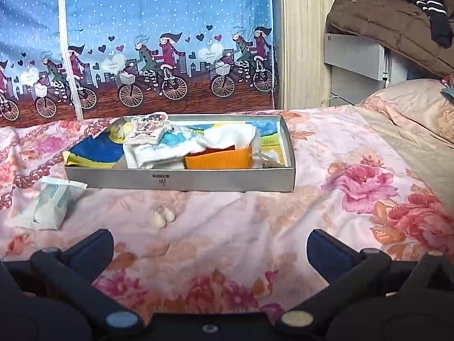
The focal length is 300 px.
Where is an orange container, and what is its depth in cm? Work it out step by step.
Position in the image: (230, 158)
Edges: (184, 159), (251, 157)
Size in the image = √((251 - 184)² + (159 - 157)²) = 67 px
Physical size ≈ 9.4 cm
Distance = focal length · physical size / size in the image = 300 · 9.4 / 67 = 42.1 cm
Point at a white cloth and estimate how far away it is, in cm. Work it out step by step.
Position in the image: (181, 141)
Edges: (125, 157), (257, 131)
Size in the image = √((257 - 125)² + (157 - 131)²) = 135 px
Physical size ≈ 19.8 cm
Distance = focal length · physical size / size in the image = 300 · 19.8 / 135 = 44.0 cm
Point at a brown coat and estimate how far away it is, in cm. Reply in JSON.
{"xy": [372, 8], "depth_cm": 72.1}
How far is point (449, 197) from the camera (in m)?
0.326
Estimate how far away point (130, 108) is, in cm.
113.5
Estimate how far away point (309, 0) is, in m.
1.004
